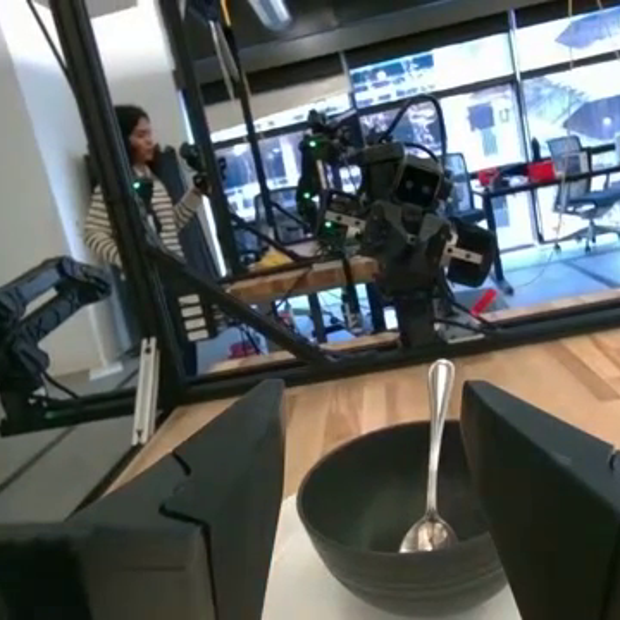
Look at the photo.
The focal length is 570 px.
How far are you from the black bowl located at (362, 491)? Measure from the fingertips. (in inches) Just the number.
12.0
